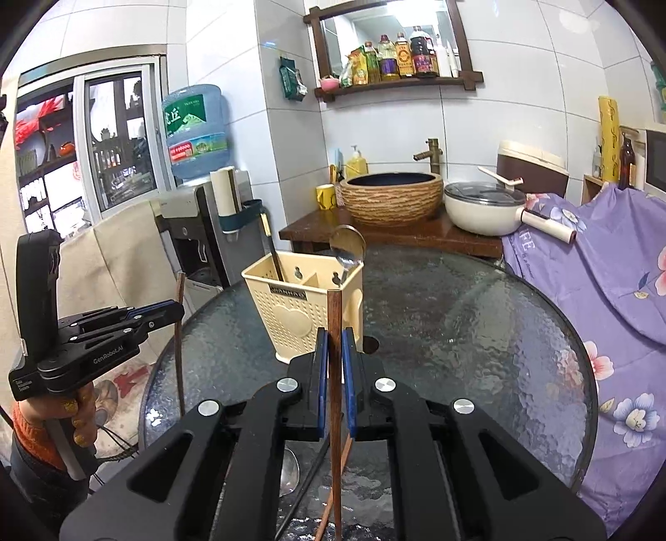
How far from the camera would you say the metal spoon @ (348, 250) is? 285 millimeters
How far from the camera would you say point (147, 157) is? 892 millimeters
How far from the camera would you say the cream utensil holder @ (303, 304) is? 282 millimeters
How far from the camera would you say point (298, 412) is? 68 millimeters
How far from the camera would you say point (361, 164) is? 1118 millimeters
